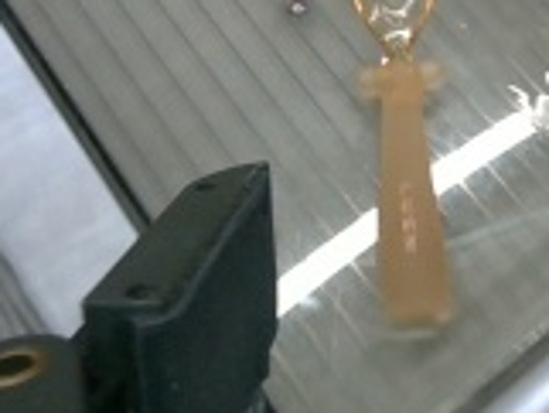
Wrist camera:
### Please estimate how far point (226, 59) lies from point (185, 322).
(A) 3.9 centimeters (B) 17.4 centimeters (C) 8.2 centimeters
(B)

### Give the depth of point (185, 322) relative to the camera.
(A) 7.3 centimeters (B) 12.9 centimeters (C) 4.1 centimeters (D) 2.3 centimeters
(A)

### Point (407, 209) — depth?
(A) 2.9 centimeters (B) 10.8 centimeters (C) 20.6 centimeters (D) 5.6 centimeters
(C)

### Tell me the distance from the camera to point (219, 343).
(A) 8.2 centimeters (B) 4.3 centimeters
(A)

### Point (376, 298) — depth?
(A) 20.8 centimeters (B) 37.0 centimeters
(A)

### If I'm looking through this camera, how far away is point (506, 349)?
(A) 82.6 centimeters (B) 19.9 centimeters (C) 40.6 centimeters
(B)

### Checking: how far is point (417, 383) from my camera right now?
(A) 10.7 centimeters (B) 19.8 centimeters
(B)

### Say whether point (226, 59) is located less than 10 centimeters from the camera that shot this.
(A) Yes (B) No
(B)

